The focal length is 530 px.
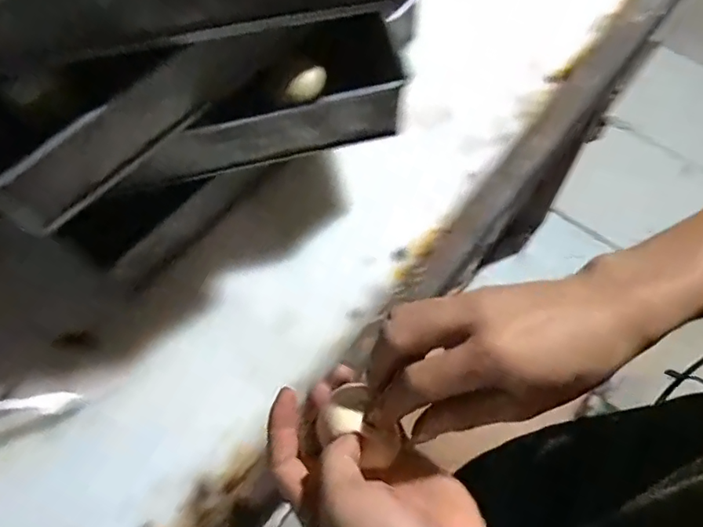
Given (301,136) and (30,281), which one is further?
(30,281)

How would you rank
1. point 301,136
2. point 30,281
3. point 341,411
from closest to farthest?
point 341,411 → point 301,136 → point 30,281

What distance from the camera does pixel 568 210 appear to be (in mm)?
1527

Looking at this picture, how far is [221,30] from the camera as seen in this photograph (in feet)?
1.022

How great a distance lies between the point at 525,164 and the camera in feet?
1.675

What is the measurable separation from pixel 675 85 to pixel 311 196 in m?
1.769

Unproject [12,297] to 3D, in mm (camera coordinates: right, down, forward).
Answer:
(-284, 29, 446)

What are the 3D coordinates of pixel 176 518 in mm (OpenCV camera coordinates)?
(-123, 180, 374)

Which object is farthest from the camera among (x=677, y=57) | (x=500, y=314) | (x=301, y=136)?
(x=677, y=57)

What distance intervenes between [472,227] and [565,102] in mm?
150

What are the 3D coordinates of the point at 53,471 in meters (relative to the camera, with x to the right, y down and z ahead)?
(-0.227, 0.159, 0.405)

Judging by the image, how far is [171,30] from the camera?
30.3 cm

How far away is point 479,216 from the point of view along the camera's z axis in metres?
0.506

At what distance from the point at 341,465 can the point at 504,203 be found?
1.102 feet

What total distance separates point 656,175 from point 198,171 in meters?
1.413

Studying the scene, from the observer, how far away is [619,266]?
0.918 ft

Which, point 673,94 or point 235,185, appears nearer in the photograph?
point 235,185

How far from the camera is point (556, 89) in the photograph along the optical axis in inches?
19.92

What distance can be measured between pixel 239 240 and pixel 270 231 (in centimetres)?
2.8

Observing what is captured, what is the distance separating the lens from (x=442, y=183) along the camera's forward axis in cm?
50.3

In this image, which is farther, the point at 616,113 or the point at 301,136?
the point at 616,113

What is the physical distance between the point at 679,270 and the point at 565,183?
1337 mm

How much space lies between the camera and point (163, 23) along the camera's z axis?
29.9 centimetres
